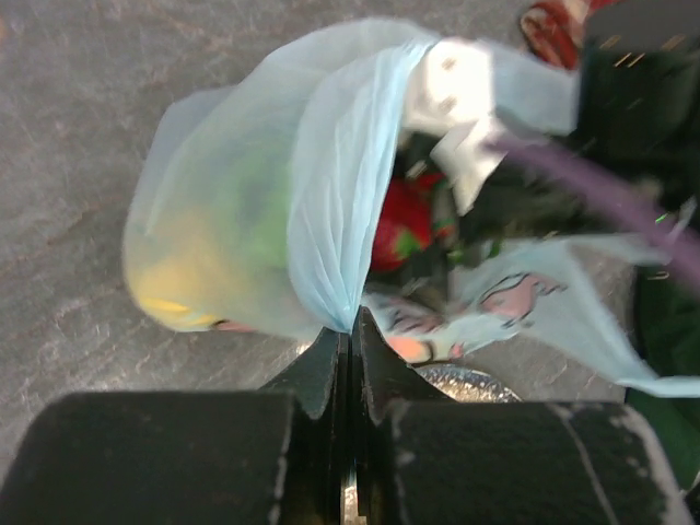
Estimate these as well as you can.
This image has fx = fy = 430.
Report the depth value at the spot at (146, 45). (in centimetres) ~34.9 centimetres.
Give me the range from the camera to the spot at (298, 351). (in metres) ~0.367 metres.
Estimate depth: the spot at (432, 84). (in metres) ~0.181 metres.
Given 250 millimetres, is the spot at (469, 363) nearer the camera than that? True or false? False.
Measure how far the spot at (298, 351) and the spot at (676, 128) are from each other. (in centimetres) ~29.5 centimetres.
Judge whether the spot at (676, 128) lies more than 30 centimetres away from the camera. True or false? False.
